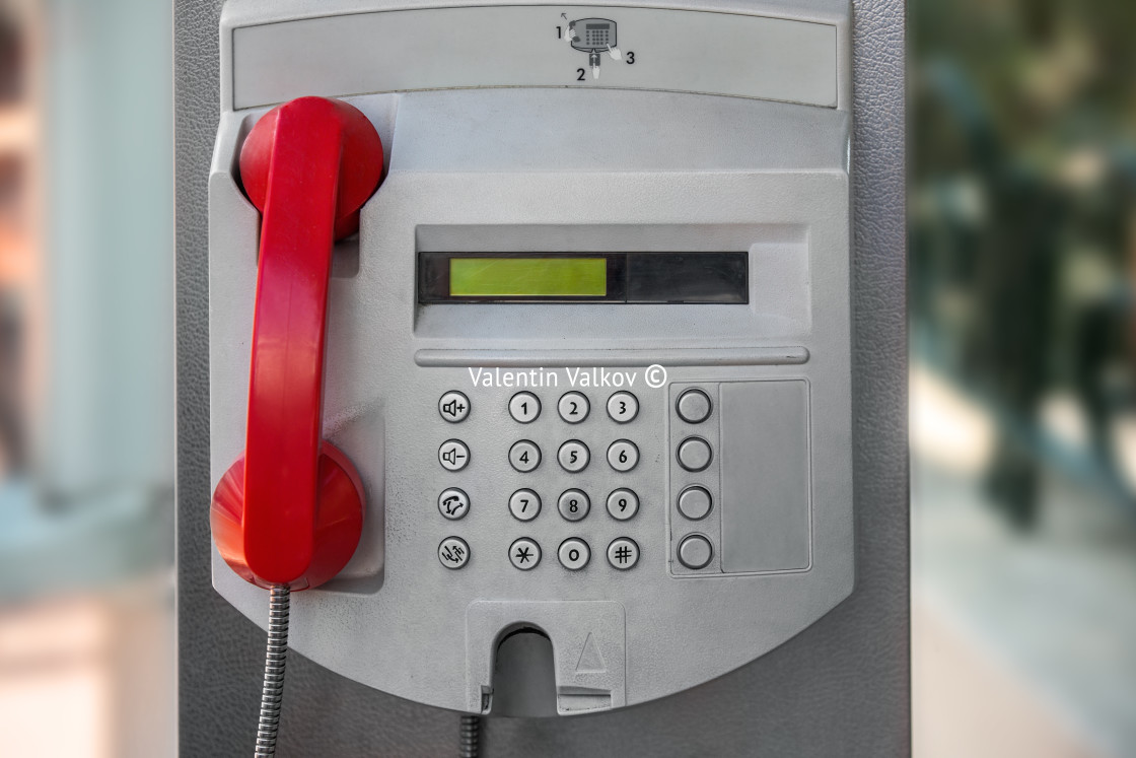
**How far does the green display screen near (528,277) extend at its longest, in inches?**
About 2.8 inches.

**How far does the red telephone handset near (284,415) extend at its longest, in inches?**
About 8.1 inches.

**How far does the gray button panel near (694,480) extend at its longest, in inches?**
About 3.3 inches.

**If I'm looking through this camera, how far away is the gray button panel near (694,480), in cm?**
About 49.8 centimeters.

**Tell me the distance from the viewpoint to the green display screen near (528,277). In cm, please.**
About 51.2 centimeters.

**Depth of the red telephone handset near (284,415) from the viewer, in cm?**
About 47.0 centimeters.

